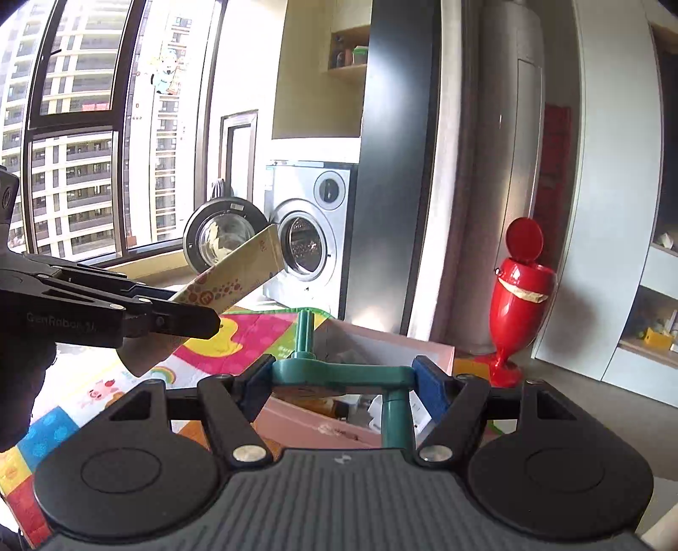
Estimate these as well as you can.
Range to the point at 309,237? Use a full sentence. The camera is separated from the point at 309,237 by 172.0cm.
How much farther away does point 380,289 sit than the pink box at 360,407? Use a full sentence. The depth of point 380,289 minus the depth of the pink box at 360,407 comes out to 106.5cm.
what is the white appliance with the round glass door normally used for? washing clothes
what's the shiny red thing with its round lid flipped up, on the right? a red trash bin
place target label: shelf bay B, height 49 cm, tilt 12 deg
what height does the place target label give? 49 cm
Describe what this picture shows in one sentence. A black gripper holds a green part in a bright room with a colorful play mat, an open pink box, a front-loading washer and a red bin, while another robot arm on the left grips a patterned carton.
